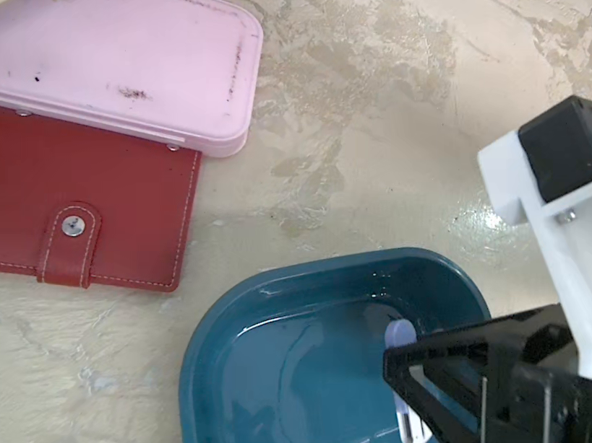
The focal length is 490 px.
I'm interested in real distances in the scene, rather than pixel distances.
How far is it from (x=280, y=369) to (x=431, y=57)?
25.1 cm

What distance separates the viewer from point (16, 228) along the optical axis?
27.6 centimetres

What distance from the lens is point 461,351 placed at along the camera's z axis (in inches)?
7.43

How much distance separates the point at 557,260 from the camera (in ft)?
0.496

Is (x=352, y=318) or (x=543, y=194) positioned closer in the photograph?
(x=543, y=194)

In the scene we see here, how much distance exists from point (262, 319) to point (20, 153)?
0.142 m

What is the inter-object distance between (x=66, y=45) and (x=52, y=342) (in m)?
0.144

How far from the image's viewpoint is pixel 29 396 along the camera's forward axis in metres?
0.273

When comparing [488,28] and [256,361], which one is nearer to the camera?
[256,361]

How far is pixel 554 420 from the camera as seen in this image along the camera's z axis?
134 mm

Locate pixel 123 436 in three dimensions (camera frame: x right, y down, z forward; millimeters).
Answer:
(-82, 103, 273)

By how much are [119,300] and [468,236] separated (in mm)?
223

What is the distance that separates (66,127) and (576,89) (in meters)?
0.393

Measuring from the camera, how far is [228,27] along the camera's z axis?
317 mm

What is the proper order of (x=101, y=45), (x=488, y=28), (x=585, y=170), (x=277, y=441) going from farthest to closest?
(x=488, y=28) → (x=101, y=45) → (x=277, y=441) → (x=585, y=170)

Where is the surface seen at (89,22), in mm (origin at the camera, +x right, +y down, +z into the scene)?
(-105, -100, 301)

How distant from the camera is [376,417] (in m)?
0.290

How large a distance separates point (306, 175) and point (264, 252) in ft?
0.185

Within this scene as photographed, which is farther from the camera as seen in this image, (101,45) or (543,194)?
(101,45)

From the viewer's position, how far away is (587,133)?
146 millimetres

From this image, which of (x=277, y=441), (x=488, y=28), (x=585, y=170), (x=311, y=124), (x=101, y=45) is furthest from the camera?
(x=488, y=28)

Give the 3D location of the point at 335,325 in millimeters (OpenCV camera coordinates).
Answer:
(27, 60, 300)

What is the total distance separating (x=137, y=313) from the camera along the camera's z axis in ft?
0.953
